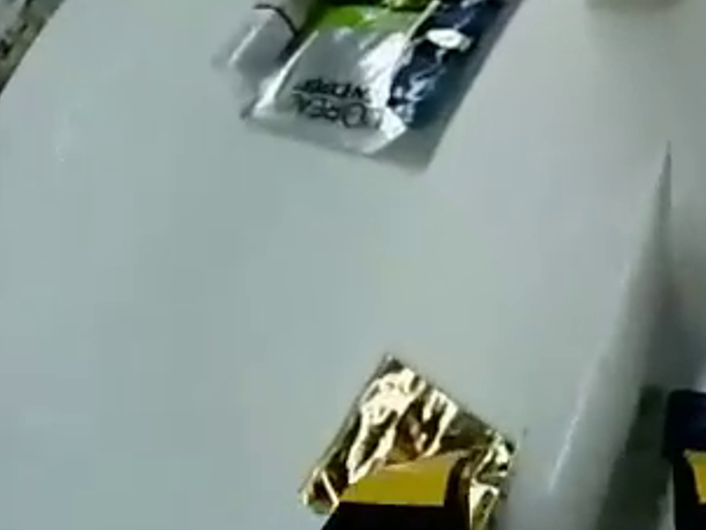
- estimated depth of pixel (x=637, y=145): 15.2 cm
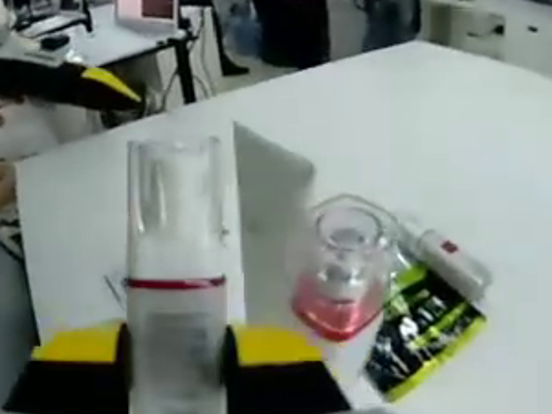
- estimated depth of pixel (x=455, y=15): 265.9 cm
